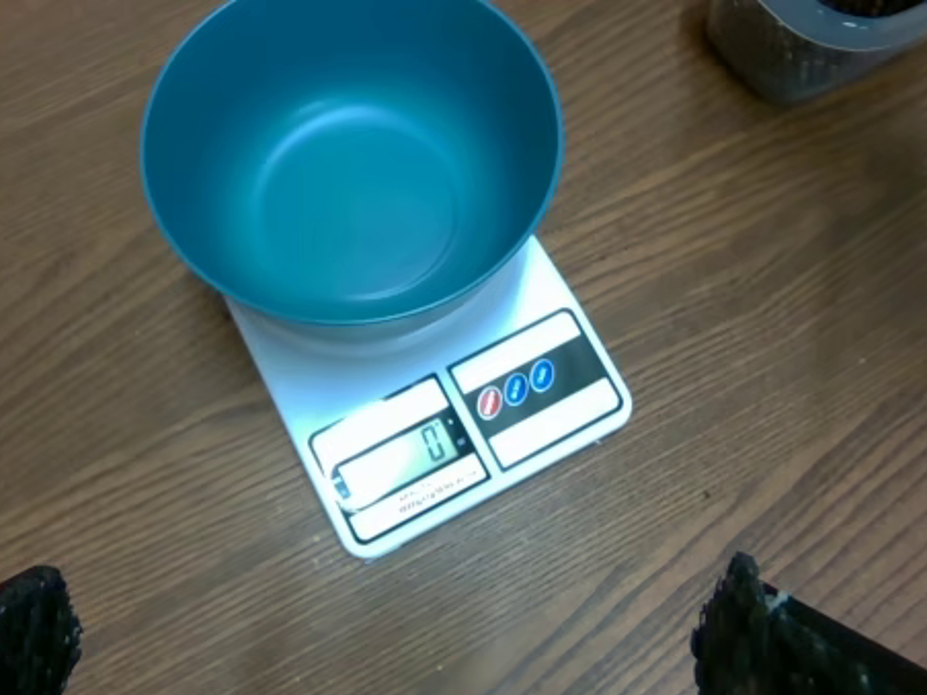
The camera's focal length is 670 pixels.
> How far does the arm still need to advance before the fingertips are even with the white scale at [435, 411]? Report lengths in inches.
approx. 7.9 inches
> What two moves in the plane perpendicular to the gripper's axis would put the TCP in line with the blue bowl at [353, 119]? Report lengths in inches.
0.9 inches left and 1.5 inches up
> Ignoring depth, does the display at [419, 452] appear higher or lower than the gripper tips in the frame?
higher
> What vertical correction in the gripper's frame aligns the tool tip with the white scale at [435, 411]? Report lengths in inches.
3.3 inches down
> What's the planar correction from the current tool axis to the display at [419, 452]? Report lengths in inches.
0.4 inches right and 3.8 inches down
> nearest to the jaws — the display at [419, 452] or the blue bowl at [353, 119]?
the display
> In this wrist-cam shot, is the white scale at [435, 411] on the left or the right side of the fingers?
right
